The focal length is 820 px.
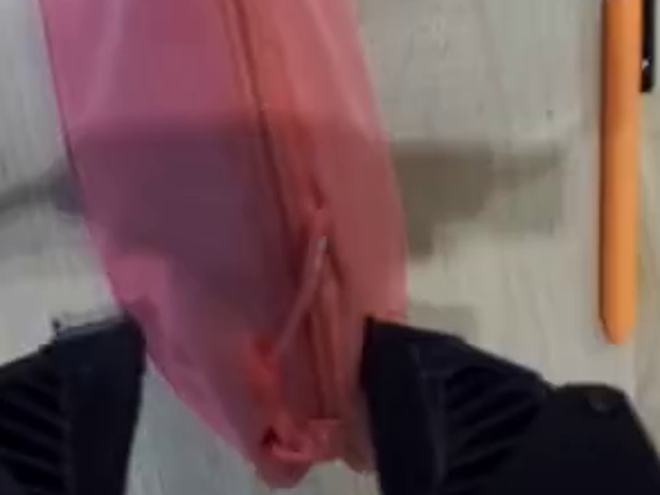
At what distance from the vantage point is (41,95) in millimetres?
254

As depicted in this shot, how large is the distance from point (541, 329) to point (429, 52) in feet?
0.330

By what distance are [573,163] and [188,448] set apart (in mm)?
160

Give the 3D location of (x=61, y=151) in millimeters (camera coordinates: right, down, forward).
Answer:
(-85, -31, 257)

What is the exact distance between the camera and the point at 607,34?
0.270 meters

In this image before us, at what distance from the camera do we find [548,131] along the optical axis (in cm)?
27.7

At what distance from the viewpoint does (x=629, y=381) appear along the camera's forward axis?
0.972ft

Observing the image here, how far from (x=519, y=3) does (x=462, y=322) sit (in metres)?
0.104

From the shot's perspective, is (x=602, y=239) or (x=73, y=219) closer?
(x=73, y=219)

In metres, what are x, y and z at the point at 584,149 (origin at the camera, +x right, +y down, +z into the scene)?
(0.082, -0.032, 0.280)

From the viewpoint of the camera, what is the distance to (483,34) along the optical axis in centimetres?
26.9

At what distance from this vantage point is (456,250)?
11.02 inches

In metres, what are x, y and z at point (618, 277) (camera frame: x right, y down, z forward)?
(0.094, 0.010, 0.281)

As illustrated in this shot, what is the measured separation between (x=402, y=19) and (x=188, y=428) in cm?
15.2

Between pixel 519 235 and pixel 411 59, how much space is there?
0.068 m

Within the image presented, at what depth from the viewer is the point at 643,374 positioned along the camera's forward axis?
11.67 inches

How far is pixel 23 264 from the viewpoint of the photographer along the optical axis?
0.859 feet

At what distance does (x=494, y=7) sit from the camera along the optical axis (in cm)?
26.8

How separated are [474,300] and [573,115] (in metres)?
0.067
